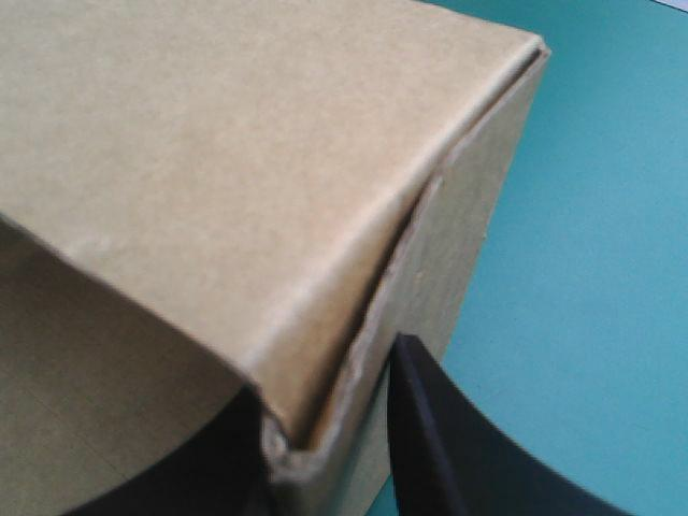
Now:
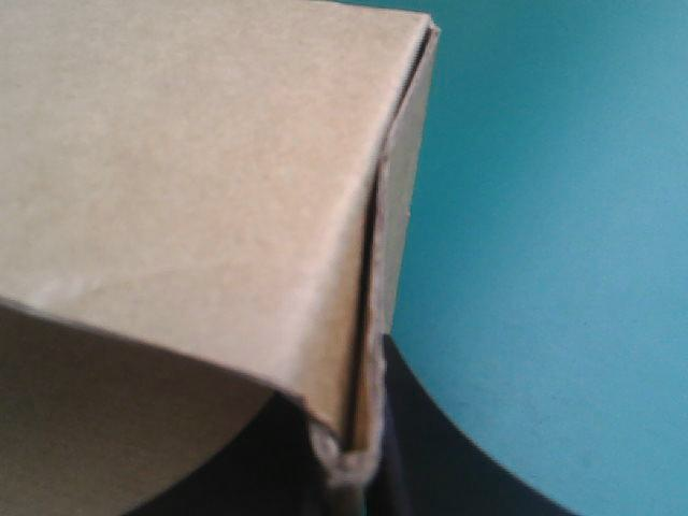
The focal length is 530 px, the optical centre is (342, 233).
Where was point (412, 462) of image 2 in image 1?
on the gripper
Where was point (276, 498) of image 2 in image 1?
on the gripper
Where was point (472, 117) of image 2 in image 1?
hidden
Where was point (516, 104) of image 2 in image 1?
hidden
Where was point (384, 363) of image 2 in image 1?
on the gripper
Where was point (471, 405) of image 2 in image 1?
hidden
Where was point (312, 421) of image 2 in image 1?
on the gripper
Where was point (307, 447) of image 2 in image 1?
on the gripper
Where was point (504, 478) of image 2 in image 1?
on the gripper
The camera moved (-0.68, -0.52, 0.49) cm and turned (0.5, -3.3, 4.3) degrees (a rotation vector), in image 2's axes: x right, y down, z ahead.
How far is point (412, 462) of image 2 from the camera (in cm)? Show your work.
In image 1: it moves with the camera, so can't triangulate
Estimated depth ≈ 7.2 cm
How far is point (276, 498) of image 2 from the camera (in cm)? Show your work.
In image 1: it moves with the camera, so can't triangulate
Estimated depth ≈ 6.2 cm
